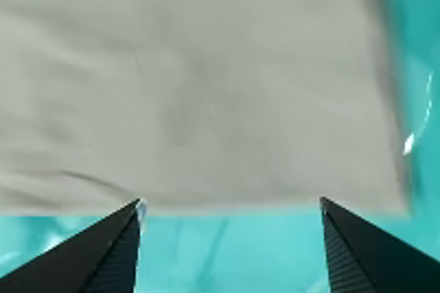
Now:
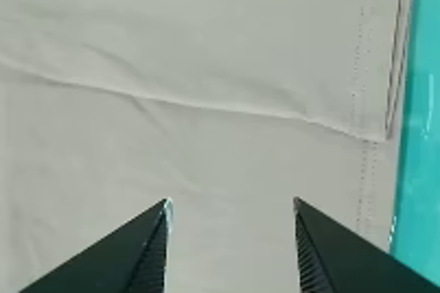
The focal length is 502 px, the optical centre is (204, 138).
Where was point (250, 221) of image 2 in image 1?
[106, 5]
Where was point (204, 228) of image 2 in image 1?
[64, 34]
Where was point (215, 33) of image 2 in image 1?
out of view
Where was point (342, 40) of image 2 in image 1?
out of view
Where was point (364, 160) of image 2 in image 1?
out of view
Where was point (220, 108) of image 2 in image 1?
out of view
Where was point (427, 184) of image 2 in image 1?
out of view
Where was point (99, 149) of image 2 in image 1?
out of view
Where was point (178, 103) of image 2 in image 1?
out of view
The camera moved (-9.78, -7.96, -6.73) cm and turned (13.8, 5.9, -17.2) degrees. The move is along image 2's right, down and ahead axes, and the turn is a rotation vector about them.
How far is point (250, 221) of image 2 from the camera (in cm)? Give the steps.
In image 1: (106, 5)
Lens distortion: small
With the camera's turn undone = (106, 5) rotated by (-13.8, -5.9, 17.2) degrees = (82, 96)
Disparity in x = 82 - 250 = -168 px
Pixels from centre = 82 - 204 = -122 px
Depth = (focal length * move right - pixels from centre * move ahead) / disparity = (502 * (-9.78) - (-122) * (-6.73)) / (-168) = (-4909.56 - 821.06) / (-168) = -5730.62 / (-168) = 34.1 cm
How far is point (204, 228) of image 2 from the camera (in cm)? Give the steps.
In image 1: (64, 34)
Lens distortion: small
With the camera's turn undone = (64, 34) rotated by (-13.8, -5.9, 17.2) degrees = (32, 109)
Disparity in x = 32 - 204 = -172 px
Pixels from centre = 32 - 204 = -172 px
Depth = (focal length * move right - pixels from centre * move ahead) / disparity = (502 * (-9.78) - (-172) * (-6.73)) / (-172) = (-4909.56 - 1157.56) / (-172) = -6067.12 / (-172) = 35.3 cm
